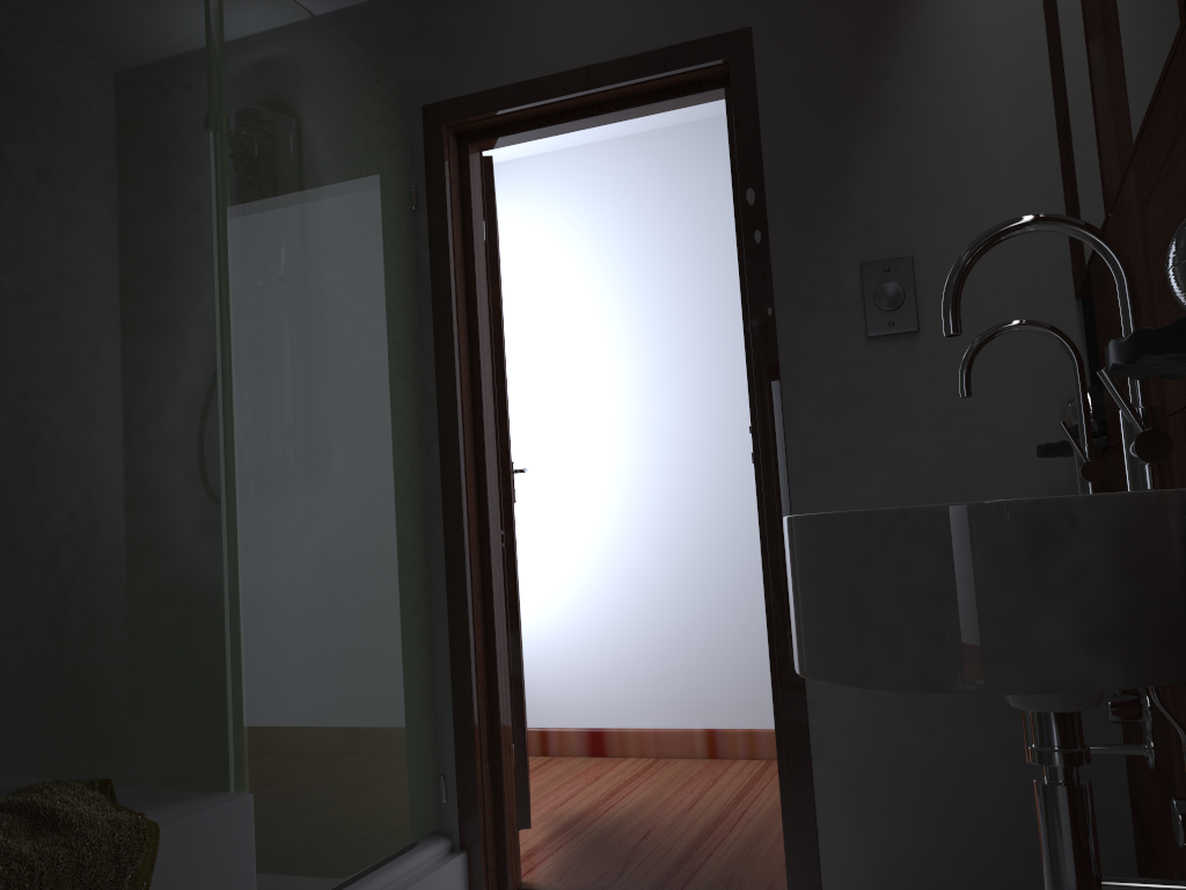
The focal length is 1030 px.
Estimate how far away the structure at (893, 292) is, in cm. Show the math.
Opposite edges: (886, 259), (893, 334)
Actual size ≈ 16.0 cm
Size in the image = √((893 - 886)² + (334 - 259)²) = 75 px
Depth = focal length · actual size / size in the image = 1030 · 16.0 / 75 = 219.7 cm
